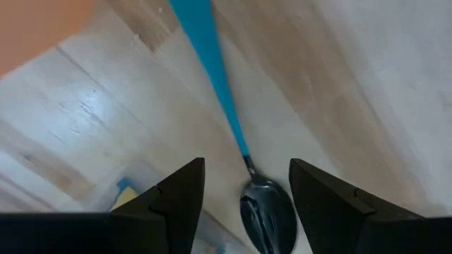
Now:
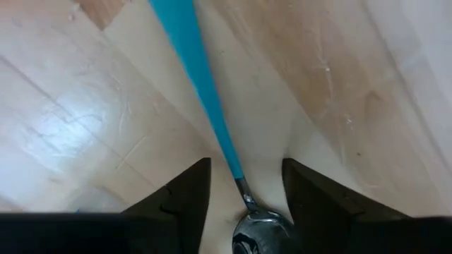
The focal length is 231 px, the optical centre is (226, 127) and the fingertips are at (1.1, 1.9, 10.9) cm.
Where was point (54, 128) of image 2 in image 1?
[111, 117]
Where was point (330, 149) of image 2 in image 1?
[312, 136]
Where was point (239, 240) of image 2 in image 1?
[245, 200]
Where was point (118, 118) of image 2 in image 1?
[159, 111]
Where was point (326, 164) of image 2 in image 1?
[309, 147]
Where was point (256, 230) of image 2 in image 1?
[257, 193]
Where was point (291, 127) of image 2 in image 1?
[284, 120]
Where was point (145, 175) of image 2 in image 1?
[176, 152]
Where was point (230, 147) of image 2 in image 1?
[240, 135]
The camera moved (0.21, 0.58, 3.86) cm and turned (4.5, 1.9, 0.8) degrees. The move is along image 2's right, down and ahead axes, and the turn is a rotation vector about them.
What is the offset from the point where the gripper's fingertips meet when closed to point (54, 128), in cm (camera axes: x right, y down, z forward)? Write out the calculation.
In image 1: (111, 117)
Lens distortion: small
Corrected for the turn = (111, 117) rotated by (-4.5, -1.9, -0.8) degrees = (101, 137)
Shift in x = 101 - 54 = 47 px
Pixels from centre = 101 - 226 = -125 px
Depth = (focal length * move right - pixels from centre * move ahead) / shift = (231 * 0.21 - (-125) * 3.86) / 47 = (48.51 - (-482.5)) / 47 = 531.01 / 47 = 11.3 cm
Right of the camera = (x - centre x) * depth / focal length = (54 - 226) * 11.3 / 231 = -8.4 cm
Down from the camera = (y - centre y) * depth / focal length = (128 - 127) * 11.3 / 231 = 0.0 cm
Offset = (right, down, depth) - fingertips = (-8.4, 0.0, 11.3) - (1.1, 1.9, 10.9) = (-9.5, -1.9, 0.4) cm
Between the fingers? no
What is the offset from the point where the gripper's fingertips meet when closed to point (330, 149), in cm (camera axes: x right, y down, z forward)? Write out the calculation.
In image 1: (312, 136)
Lens distortion: small
Corrected for the turn = (312, 136) rotated by (-4.5, -1.9, -0.8) degrees = (304, 153)
Shift in x = 304 - 330 = -26 px
Pixels from centre = 304 - 226 = 78 px
Depth = (focal length * move right - pixels from centre * move ahead) / shift = (231 * 0.21 - 78 * 3.86) / (-26) = (48.51 - 301.08) / (-26) = -252.57 / (-26) = 9.7 cm
Right of the camera = (x - centre x) * depth / focal length = (330 - 226) * 9.7 / 231 = 4.4 cm
Down from the camera = (y - centre y) * depth / focal length = (149 - 127) * 9.7 / 231 = 0.9 cm
Offset = (right, down, depth) - fingertips = (4.4, 0.9, 9.7) - (1.1, 1.9, 10.9) = (3.3, -1.0, -1.2) cm
Between the fingers? maybe
